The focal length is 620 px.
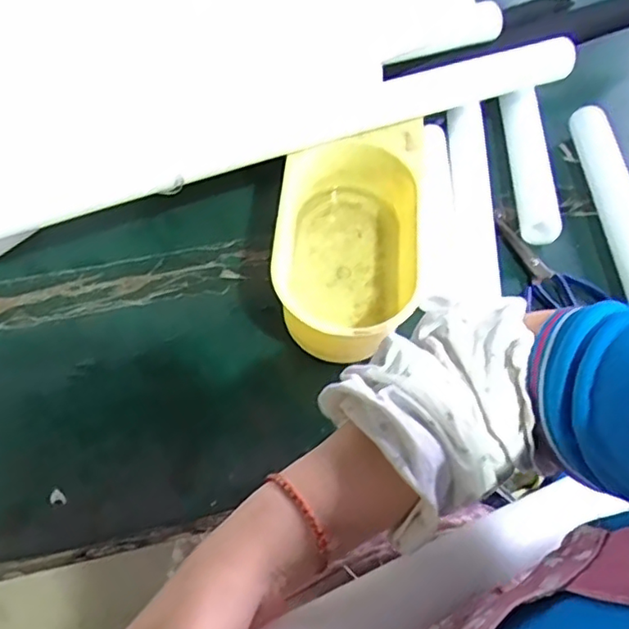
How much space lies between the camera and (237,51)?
984 millimetres

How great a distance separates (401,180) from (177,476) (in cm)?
37.6

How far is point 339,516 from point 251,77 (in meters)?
0.859

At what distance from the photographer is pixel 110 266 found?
0.688m

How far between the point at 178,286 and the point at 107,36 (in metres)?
0.536

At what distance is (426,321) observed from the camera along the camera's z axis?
0.375m

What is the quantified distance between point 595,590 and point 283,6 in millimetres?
890

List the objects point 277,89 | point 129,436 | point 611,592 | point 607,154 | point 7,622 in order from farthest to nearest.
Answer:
point 7,622
point 277,89
point 607,154
point 129,436
point 611,592

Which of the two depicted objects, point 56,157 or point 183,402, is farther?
point 56,157

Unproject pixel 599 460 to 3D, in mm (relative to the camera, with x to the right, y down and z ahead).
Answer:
(139, 71, 300)

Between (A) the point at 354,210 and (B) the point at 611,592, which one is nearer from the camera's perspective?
(B) the point at 611,592

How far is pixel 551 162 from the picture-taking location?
0.752m

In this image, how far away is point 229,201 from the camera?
740 millimetres

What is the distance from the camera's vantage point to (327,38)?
91.6 cm

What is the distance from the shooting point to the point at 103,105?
100.9 centimetres

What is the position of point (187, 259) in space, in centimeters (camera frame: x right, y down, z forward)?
(-14.4, -6.3, 70.3)

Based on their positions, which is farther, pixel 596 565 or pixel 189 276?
pixel 189 276

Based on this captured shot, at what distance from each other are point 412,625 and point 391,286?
0.343 metres

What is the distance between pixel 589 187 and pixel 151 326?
1.804 ft

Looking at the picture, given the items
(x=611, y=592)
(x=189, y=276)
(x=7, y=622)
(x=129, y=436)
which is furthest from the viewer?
(x=7, y=622)

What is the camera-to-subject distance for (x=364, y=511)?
317 mm

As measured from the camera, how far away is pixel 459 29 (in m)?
0.791

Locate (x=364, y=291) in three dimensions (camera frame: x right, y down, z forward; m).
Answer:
(0.054, -0.024, 0.662)
